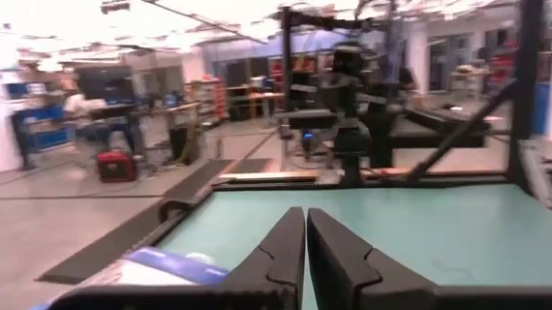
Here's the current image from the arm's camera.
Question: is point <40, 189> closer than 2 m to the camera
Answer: No

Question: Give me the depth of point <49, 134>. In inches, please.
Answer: 201.8 in

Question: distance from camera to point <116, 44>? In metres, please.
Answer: 5.373 m

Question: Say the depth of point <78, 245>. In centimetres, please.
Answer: 246.2 cm

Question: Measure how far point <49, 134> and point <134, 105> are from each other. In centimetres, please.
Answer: 173.4 cm

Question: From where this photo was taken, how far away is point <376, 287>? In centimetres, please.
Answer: 5.6 cm

